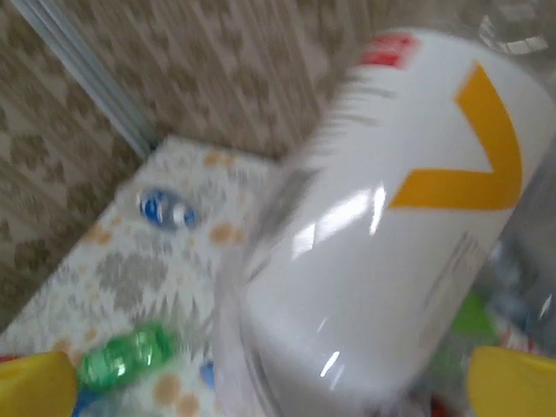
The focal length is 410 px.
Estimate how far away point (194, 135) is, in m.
0.792
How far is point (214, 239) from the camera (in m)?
0.644
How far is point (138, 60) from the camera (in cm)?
67.8
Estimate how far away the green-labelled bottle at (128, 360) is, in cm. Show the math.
Real size ≈ 5.6 cm
Edges: (116, 337), (136, 376)
Size in pixels = √((136 - 116)² + (376 - 337)²) = 44 px
Distance from the camera = focal length × real size / size in pixels = 410 × 5.6 / 44 = 52.2 cm
